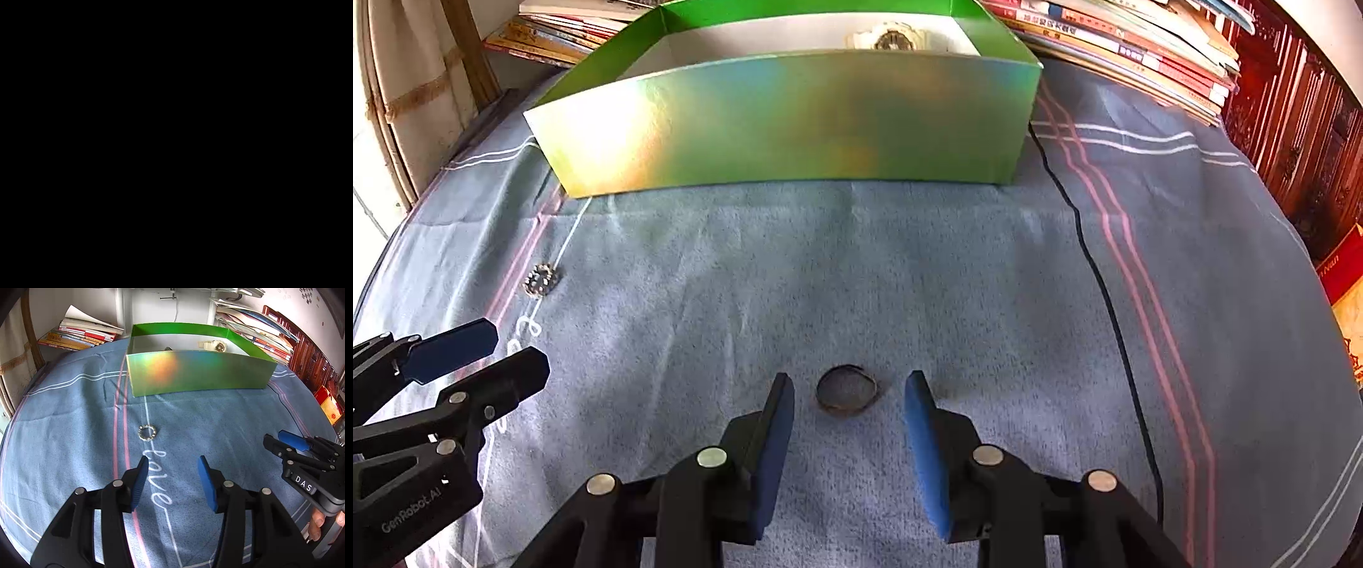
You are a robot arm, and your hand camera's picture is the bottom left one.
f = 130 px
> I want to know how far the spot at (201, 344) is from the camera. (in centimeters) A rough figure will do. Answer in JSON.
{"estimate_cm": 32}
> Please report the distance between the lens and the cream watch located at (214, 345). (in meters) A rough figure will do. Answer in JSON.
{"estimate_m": 0.28}
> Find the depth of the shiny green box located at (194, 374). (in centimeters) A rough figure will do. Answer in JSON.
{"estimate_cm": 18}
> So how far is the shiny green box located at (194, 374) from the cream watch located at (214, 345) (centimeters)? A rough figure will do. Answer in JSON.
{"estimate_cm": 18}
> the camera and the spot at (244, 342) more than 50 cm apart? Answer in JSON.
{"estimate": false}
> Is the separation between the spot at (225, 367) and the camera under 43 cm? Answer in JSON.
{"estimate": true}
